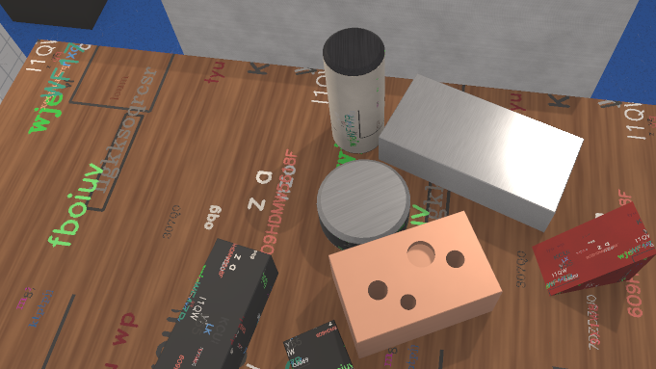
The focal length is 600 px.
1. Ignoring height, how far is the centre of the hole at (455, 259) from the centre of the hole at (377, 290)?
68 millimeters.
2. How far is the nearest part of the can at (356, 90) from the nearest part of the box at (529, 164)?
6 millimeters.
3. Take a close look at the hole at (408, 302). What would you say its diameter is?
13 millimeters.
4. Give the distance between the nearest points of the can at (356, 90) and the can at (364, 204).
22 millimeters.
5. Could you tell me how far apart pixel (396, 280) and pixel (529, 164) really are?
167 millimeters.
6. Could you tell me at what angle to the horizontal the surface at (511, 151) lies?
0 deg.
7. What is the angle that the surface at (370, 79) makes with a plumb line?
0 deg.
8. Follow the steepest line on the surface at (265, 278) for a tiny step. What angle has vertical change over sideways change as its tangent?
89 deg.
